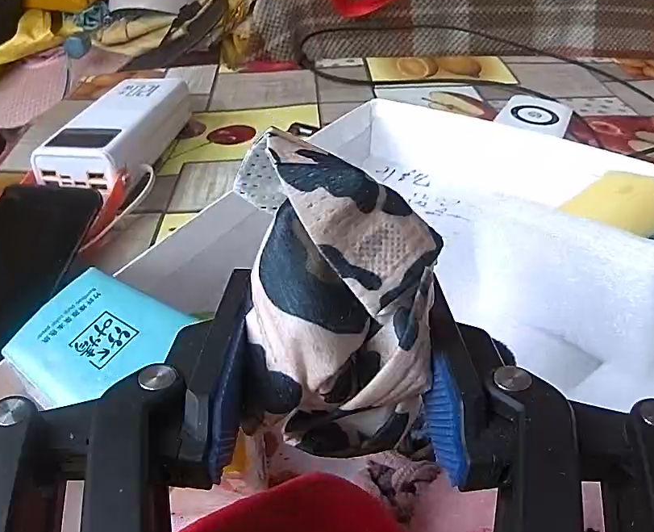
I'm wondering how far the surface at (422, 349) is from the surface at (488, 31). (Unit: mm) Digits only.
640
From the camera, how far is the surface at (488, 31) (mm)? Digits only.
600
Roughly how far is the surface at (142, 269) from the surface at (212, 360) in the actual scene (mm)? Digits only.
118
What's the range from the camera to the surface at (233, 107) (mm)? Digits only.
432
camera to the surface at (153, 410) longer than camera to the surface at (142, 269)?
no
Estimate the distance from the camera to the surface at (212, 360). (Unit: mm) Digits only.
86
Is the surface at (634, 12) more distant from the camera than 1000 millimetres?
no
